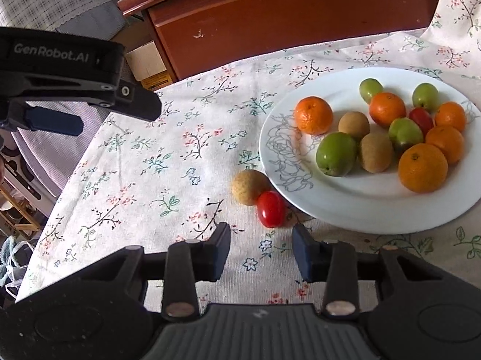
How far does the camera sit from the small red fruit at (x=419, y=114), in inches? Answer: 7.7 in
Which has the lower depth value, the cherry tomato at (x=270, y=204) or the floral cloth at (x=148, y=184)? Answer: The cherry tomato
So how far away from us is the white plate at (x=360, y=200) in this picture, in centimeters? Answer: 17.4 cm
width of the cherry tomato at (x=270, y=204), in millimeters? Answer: 19 mm
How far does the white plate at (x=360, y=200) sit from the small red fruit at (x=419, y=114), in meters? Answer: 0.094 m
